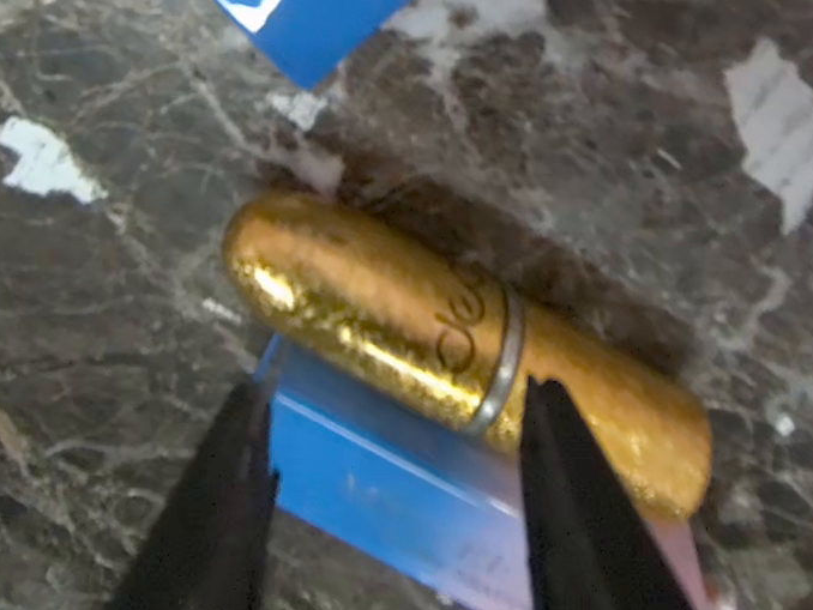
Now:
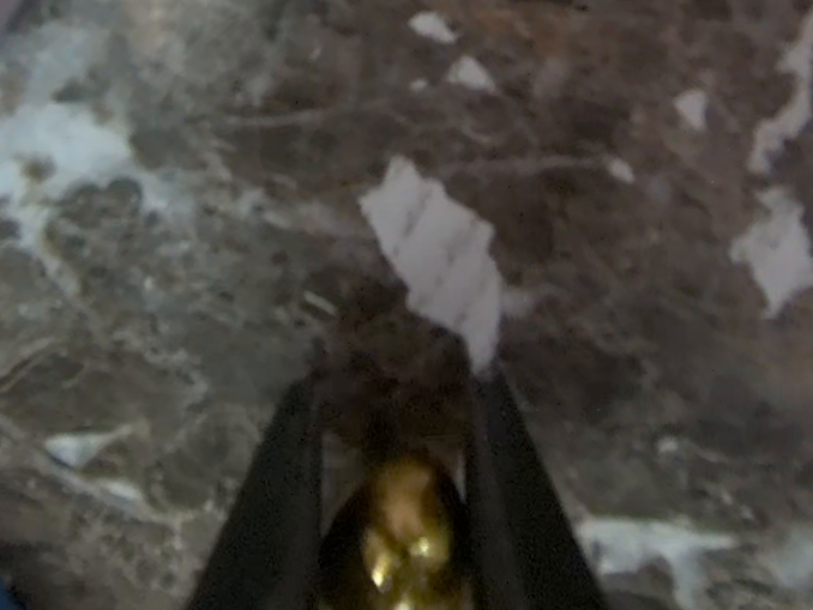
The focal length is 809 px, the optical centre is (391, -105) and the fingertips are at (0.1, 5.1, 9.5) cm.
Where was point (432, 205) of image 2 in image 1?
[784, 82]
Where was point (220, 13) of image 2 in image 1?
out of view
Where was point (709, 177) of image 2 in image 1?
out of view
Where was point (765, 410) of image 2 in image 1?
out of view
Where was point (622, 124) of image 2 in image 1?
out of view
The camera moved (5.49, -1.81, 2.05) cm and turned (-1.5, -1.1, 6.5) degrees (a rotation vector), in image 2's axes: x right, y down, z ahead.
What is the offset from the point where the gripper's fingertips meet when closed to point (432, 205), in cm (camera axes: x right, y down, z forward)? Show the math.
Match in image 1: (784, 82)
Lens distortion: small
With the camera's turn undone = (784, 82) rotated by (1.5, 1.1, -6.5) degrees = (819, 15)
Shift in x = 819 - 432 = 387 px
Pixels from centre = 819 - 391 = 428 px
Depth = (focal length * move right - pixels from centre * move ahead) / shift = (809 * 5.49 - 428 * 2.05) / 387 = (4441.41 - 877.4) / 387 = 3564.01 / 387 = 9.2 cm
Right of the camera ≈ 0.5 cm
Down from the camera ≈ 3.3 cm
From the fingertips = (right, down, depth) - fingertips = (0.5, 3.3, 9.2) - (0.1, 5.1, 9.5) = (0.4, -1.8, -0.3) cm
If I closed now, would that point be between the fingertips? maybe
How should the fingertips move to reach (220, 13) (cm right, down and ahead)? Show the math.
Match in image 1: out of view, so can't triangulate
Estimated depth ≈ 8.7 cm
Right of the camera = (x - centre x) * depth / focal length = (220 - 391) * 8.7 / 809 = -1.8 cm
Down from the camera = (y - centre y) * depth / focal length = (13 - (-105)) * 8.7 / 809 = 1.3 cm
From the fingertips = (right, down, depth) - fingertips = (-1.8, 1.3, 8.7) - (0.1, 5.1, 9.5) = (-1.9, -3.8, -0.8) cm
If I closed now, would that point be between the fingertips? no
